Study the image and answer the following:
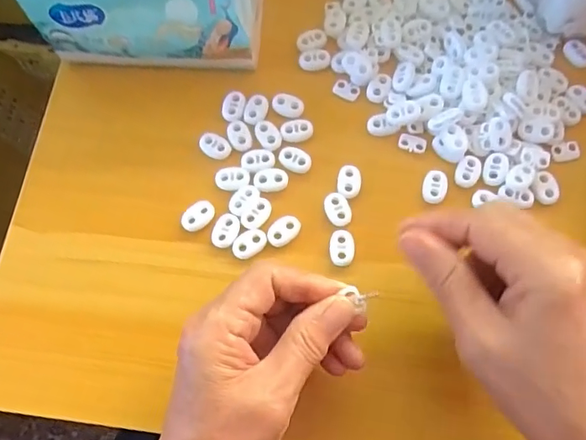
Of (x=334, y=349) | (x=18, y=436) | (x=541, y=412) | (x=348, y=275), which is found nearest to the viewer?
(x=541, y=412)

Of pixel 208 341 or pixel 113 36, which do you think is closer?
pixel 208 341

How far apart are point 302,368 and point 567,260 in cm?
12.6

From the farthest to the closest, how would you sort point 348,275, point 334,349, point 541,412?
point 348,275 → point 334,349 → point 541,412

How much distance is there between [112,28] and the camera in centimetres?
32.0

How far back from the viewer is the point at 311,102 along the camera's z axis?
0.349m

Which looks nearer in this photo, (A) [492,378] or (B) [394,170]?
(A) [492,378]

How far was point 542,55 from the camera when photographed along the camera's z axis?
1.149ft

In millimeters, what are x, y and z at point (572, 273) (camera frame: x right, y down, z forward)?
(116, 22, 207)

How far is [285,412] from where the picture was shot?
0.225 meters

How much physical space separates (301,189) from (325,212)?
0.022m

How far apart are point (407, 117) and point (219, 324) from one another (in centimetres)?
18.9

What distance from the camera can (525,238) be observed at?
0.218 m

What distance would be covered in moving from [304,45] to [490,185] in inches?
6.42

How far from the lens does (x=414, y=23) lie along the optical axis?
35.5 cm

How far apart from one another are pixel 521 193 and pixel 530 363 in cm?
14.4

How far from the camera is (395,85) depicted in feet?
1.134

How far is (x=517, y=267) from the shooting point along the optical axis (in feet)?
0.712

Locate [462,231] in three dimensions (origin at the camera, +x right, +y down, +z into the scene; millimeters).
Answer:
(81, 5, 237)

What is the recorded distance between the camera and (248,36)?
0.323m

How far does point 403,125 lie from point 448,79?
0.043 metres

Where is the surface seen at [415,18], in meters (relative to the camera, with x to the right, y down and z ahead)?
(0.089, -0.146, 0.360)

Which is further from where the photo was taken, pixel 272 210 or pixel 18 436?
pixel 18 436
